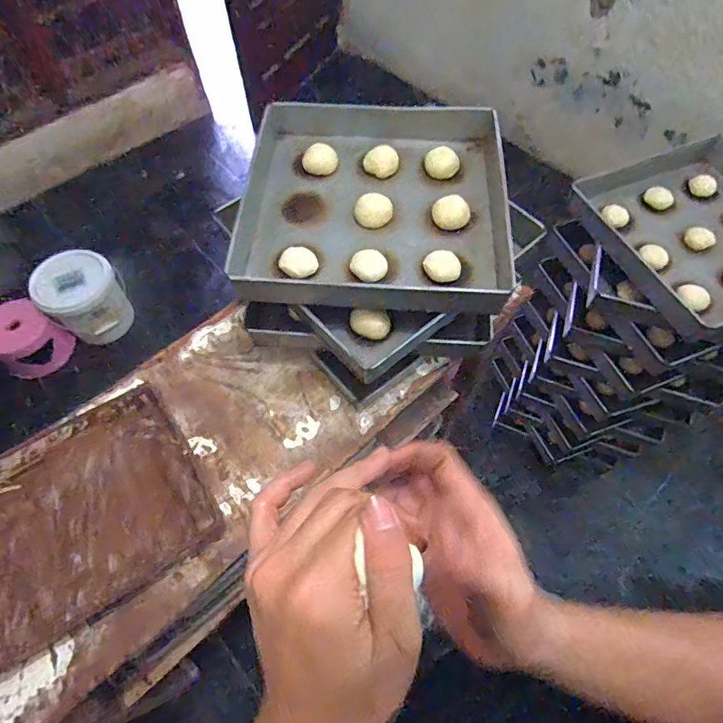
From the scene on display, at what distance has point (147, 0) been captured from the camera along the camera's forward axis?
2.072m

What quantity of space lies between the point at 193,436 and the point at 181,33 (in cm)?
225.3

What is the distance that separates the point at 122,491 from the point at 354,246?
0.544 m

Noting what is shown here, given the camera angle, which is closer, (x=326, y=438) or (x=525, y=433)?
(x=326, y=438)

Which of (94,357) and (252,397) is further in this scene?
(94,357)

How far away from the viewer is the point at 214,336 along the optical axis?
880 mm

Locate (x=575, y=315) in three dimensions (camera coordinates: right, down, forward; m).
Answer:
(0.510, -0.110, 1.096)

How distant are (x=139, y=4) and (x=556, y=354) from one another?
2.348m

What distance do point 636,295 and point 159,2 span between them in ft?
7.755

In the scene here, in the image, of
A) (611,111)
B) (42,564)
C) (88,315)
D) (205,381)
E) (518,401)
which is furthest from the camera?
(611,111)

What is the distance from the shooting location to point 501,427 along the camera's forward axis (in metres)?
1.538

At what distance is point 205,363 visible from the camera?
0.850 m

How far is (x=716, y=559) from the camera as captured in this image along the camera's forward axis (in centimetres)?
119.8

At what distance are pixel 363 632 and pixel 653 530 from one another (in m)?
1.412

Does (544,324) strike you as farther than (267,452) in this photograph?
Yes

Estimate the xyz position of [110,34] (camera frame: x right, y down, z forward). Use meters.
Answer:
(-1.129, -1.470, 2.086)

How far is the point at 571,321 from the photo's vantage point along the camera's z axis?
1103 mm

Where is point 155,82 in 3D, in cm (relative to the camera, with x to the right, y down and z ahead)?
(-99.4, -134.9, 224.0)

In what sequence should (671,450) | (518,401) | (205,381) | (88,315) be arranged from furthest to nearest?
(88,315)
(518,401)
(671,450)
(205,381)

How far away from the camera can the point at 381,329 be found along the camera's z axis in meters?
0.733

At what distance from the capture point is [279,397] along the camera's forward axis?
82.3 centimetres

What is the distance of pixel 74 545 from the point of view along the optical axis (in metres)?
0.668

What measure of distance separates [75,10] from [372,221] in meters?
2.168
